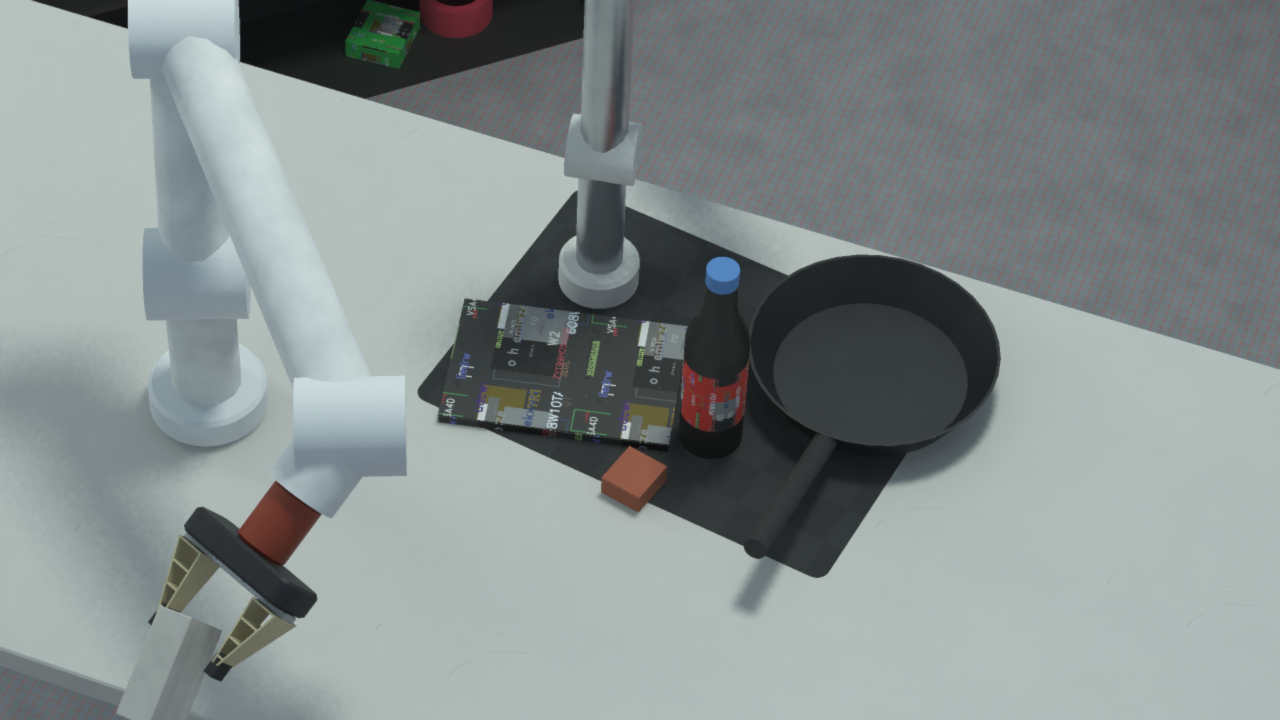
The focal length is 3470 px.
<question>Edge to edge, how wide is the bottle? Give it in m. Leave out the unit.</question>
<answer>0.06</answer>
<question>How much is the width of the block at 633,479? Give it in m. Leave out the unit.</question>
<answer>0.05</answer>
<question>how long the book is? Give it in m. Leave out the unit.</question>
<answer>0.22</answer>
